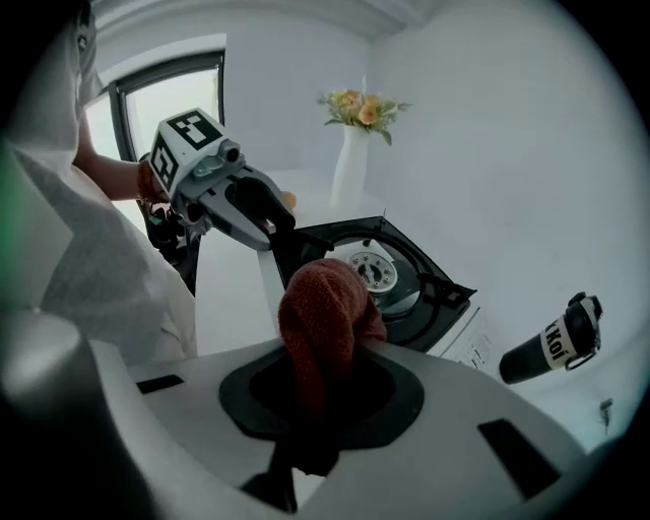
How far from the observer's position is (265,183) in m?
0.20

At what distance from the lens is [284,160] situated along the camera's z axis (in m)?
1.06

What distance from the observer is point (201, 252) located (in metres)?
0.29

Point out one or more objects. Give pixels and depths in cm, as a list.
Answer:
- bunched red cloth [319, 304]: 7.4 cm

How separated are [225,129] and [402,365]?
136.6 cm

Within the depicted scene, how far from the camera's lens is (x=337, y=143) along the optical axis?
1093 millimetres

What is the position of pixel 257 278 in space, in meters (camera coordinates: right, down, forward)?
(-0.118, 0.035, 0.260)

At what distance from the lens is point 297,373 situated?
0.214ft

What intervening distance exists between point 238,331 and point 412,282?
0.25 m

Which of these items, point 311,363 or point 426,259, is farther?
point 426,259

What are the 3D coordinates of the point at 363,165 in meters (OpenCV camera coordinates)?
(0.113, -0.270, 0.390)

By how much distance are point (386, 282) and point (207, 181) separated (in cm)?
24.8

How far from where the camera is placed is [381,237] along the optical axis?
0.23 meters

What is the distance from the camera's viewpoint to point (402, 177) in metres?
0.85

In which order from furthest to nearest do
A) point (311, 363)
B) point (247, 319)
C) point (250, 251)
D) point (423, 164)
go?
1. point (423, 164)
2. point (250, 251)
3. point (247, 319)
4. point (311, 363)

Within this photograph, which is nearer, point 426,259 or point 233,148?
point 233,148

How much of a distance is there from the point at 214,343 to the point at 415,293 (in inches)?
11.00

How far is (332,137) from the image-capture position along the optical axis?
3.426ft
